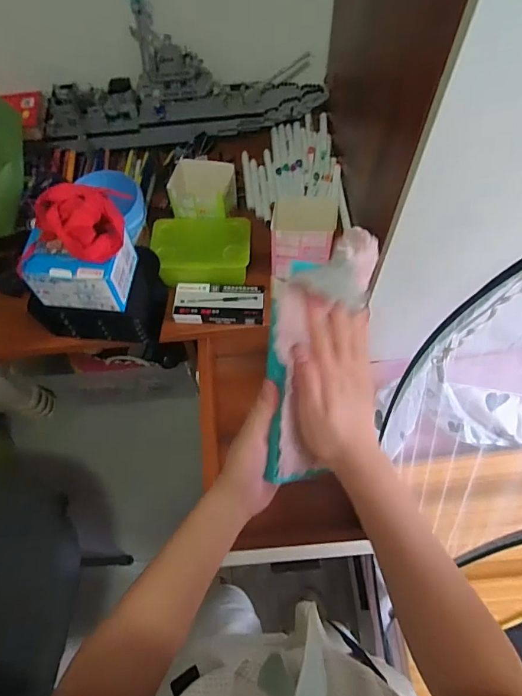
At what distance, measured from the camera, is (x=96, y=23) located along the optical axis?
104.3 cm

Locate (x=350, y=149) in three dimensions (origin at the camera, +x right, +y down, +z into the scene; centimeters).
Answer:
(16.8, -37.0, 83.9)

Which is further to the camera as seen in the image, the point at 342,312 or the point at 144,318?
the point at 144,318

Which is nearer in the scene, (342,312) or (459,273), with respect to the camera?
(342,312)

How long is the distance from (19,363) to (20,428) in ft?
1.303

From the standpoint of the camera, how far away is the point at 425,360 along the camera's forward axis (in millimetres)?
678

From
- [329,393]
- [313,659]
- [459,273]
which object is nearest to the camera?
[313,659]

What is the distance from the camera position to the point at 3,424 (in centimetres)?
151.9

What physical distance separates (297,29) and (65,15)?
0.552 m

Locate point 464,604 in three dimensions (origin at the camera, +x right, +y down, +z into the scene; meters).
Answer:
(0.156, 0.198, 0.324)

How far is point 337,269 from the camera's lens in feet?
1.107

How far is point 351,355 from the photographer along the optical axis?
1.183ft

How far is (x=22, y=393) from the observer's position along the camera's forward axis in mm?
1374

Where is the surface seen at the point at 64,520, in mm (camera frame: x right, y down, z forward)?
(-470, 416, 992)

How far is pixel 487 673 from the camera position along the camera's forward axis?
310mm

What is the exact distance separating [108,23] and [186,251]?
69.9cm

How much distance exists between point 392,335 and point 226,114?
60.4 centimetres

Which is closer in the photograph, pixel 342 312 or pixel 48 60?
pixel 342 312

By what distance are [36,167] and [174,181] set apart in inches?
15.69

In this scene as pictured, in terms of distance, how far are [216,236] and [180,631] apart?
1.947ft

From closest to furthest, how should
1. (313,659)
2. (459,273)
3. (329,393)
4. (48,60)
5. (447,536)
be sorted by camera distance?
(313,659)
(329,393)
(447,536)
(459,273)
(48,60)

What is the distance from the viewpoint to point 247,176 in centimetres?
90.2

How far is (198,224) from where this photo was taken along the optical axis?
29.82 inches
